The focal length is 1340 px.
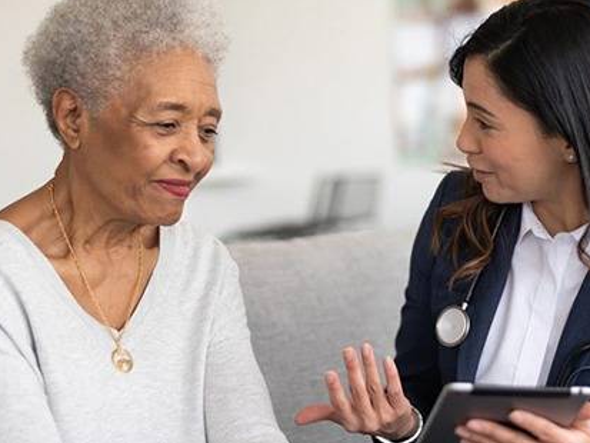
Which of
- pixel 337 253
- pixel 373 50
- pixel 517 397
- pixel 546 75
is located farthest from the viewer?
pixel 373 50

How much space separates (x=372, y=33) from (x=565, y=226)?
15.8 feet

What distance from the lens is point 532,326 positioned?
6.69 ft

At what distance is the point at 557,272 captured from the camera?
6.71ft

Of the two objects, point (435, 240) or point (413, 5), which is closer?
point (435, 240)

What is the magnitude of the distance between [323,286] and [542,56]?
2.34ft

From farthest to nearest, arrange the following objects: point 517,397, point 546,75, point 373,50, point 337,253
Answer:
point 373,50 → point 337,253 → point 546,75 → point 517,397

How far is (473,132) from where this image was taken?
1955mm

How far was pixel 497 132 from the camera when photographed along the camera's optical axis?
194 cm

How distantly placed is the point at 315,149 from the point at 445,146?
67 cm

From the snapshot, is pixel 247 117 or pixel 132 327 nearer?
pixel 132 327

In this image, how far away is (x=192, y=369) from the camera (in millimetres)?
1853

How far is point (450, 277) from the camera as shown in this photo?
212cm

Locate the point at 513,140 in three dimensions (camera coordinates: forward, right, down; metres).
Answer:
(1.93, 0.32, -0.12)

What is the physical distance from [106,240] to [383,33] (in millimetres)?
5089

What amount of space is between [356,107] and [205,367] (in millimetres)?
5032

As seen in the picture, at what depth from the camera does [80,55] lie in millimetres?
1725

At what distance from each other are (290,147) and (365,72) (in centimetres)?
56

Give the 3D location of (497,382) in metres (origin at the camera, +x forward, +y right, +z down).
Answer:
(2.05, 0.31, 0.25)

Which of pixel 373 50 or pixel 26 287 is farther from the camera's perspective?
pixel 373 50

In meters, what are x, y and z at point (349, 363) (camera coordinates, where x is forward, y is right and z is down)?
(1.78, 0.07, 0.19)

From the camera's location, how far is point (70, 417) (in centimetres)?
171

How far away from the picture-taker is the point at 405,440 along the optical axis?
6.48 ft
